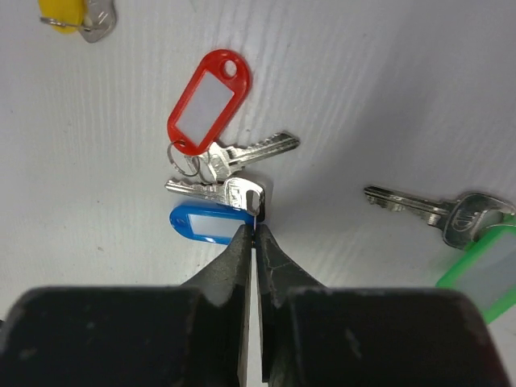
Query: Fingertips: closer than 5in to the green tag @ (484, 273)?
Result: yes
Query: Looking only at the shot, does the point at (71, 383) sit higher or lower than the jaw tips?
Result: The point at (71, 383) is lower in the shot.
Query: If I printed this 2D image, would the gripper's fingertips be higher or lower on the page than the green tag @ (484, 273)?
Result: The gripper's fingertips are higher in the 2D image.
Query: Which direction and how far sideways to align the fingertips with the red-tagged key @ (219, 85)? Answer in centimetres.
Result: Roughly 1.3cm to the left for the red-tagged key @ (219, 85).
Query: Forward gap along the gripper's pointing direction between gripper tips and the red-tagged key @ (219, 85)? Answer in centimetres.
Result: Approximately 3.0cm.
